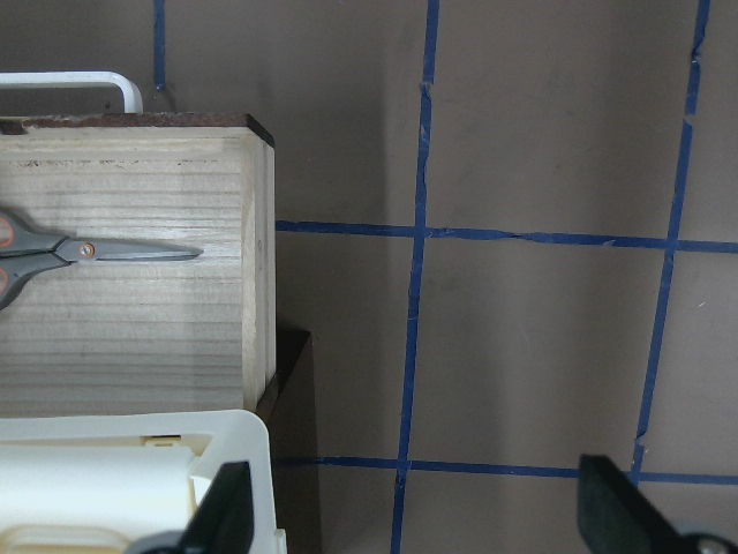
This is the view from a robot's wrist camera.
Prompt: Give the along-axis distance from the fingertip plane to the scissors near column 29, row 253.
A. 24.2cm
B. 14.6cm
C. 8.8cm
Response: A.

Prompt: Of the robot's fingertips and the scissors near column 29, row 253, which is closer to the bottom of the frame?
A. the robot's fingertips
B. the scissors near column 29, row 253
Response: A.

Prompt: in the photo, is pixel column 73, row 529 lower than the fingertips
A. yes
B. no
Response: A.

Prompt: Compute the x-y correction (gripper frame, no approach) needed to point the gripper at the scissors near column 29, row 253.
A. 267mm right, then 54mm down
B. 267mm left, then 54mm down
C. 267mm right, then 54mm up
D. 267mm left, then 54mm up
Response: D.

